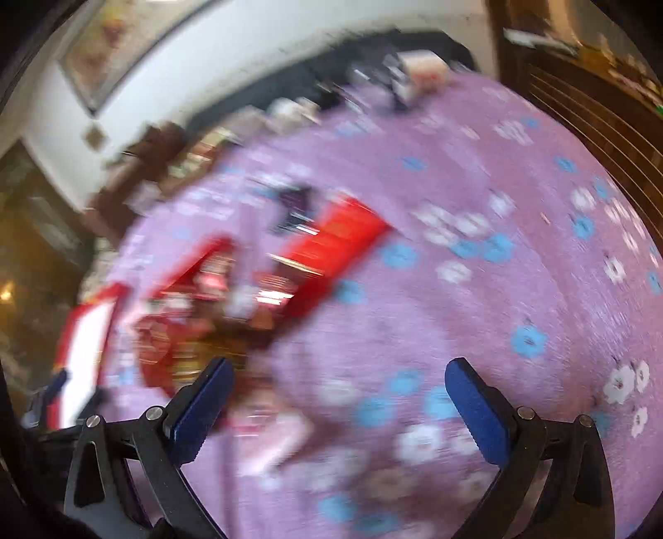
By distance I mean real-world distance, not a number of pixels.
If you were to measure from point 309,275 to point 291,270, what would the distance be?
1.6 centimetres

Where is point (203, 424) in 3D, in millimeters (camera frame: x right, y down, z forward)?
(-49, 50, 73)

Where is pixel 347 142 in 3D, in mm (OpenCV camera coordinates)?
(13, -209, 331)

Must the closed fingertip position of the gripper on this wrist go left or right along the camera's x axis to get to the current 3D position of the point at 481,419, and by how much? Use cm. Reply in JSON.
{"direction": "right", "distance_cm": 5.0}

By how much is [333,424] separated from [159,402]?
184mm

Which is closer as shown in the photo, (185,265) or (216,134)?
(185,265)

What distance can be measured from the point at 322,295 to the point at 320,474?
128 millimetres

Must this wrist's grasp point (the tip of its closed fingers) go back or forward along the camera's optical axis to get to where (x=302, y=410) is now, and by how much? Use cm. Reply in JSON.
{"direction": "forward", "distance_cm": 2.0}

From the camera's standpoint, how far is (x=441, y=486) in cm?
9.8

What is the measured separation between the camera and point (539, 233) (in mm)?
154

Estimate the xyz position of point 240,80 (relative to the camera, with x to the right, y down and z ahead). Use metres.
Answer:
(-0.655, -1.372, 1.195)

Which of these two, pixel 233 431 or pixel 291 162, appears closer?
pixel 233 431

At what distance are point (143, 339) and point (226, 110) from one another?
1580 mm

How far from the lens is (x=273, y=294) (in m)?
0.19

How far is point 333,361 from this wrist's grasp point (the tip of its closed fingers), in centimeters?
3.7

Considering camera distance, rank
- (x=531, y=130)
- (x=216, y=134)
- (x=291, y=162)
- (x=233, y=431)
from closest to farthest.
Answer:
(x=233, y=431), (x=531, y=130), (x=291, y=162), (x=216, y=134)

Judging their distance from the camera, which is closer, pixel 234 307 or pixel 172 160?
pixel 234 307

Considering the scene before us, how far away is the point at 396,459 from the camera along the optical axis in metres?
0.12

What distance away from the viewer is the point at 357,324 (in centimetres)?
17.3

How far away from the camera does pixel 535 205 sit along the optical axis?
6.46 inches

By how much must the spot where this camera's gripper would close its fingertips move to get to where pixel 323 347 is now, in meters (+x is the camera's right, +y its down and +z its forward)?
(-0.012, 0.006, 0.042)

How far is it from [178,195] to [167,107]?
1.67 m

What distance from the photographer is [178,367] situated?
0.593ft

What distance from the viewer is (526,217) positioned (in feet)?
0.54

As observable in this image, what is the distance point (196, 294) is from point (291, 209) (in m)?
0.13

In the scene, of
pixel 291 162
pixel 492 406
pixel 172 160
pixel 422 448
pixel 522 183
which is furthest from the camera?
pixel 172 160

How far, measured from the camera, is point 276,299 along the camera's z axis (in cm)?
19.0
